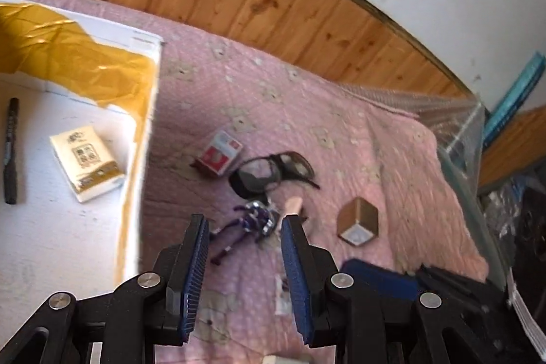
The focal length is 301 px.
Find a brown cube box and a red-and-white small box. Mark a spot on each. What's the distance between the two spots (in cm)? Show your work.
Brown cube box: pixel (357, 221), depth ≈ 37.2 cm
Red-and-white small box: pixel (219, 154), depth ≈ 37.4 cm
Offset in the image plane ≈ 20.4 cm
Depth offset = 37.4 − 37.2 = 0.2 cm
Distance = √(offset in the image plane² + depth offset²) = √(20.4² + 0.2²) = 20.4 cm
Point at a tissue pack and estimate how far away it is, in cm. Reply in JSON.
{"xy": [87, 161], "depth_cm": 26.4}
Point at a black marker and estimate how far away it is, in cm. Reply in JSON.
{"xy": [11, 150], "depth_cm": 23.7}
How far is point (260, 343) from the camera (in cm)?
25.0
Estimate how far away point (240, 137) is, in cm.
43.6
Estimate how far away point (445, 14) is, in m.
0.60
